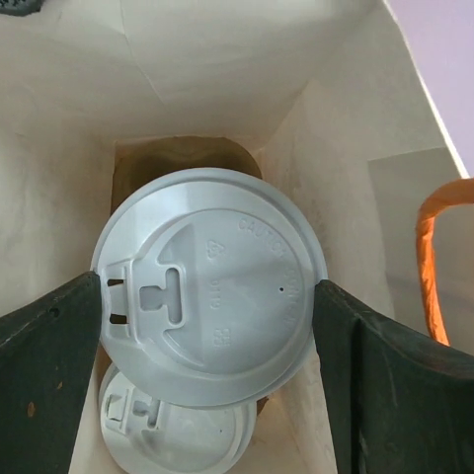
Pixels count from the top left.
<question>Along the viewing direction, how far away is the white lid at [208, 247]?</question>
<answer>About 14.6 cm.</answer>
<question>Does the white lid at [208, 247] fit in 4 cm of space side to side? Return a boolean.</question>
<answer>False</answer>
